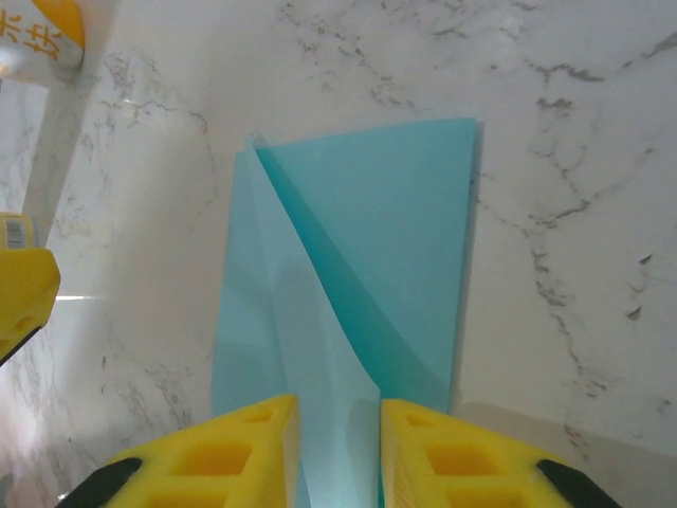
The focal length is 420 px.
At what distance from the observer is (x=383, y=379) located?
0.367 feet

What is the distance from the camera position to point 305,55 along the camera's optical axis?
0.453ft

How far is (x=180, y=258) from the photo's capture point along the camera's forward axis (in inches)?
7.24

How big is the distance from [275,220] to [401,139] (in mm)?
52

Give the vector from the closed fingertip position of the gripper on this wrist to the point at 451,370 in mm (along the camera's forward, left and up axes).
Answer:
(7, -27, 9)

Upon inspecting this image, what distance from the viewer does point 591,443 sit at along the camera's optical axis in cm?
8.1

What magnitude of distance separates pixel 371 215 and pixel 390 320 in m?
0.030

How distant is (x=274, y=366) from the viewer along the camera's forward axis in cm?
14.0

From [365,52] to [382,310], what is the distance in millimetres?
75

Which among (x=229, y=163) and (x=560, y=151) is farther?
(x=229, y=163)

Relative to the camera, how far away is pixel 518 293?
91mm

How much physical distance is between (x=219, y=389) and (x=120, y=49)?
0.668 ft

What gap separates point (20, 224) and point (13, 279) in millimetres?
200

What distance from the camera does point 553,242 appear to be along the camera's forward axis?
0.087 meters

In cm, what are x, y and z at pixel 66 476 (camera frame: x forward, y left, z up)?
(26.5, 17.5, -14.1)

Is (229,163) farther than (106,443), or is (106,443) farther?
(106,443)

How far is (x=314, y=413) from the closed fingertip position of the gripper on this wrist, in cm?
3.6

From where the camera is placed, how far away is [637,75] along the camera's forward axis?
0.258 feet

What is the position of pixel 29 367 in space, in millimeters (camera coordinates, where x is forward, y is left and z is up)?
(325, 244, -87)

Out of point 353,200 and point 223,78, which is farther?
point 223,78

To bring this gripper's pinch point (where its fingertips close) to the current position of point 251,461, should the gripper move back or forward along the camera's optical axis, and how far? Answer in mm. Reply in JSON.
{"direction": "back", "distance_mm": 29}

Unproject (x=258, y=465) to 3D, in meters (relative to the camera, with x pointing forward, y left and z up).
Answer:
(0.063, 0.012, -0.031)

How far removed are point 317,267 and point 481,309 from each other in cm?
5.2

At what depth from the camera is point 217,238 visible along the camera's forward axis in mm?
166

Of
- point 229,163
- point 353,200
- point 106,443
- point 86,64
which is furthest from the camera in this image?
point 86,64

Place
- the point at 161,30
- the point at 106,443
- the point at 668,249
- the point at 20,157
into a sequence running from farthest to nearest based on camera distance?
1. the point at 20,157
2. the point at 106,443
3. the point at 161,30
4. the point at 668,249

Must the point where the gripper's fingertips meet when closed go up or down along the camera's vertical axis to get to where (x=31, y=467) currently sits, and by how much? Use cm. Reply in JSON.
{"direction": "down", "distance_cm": 12.2}
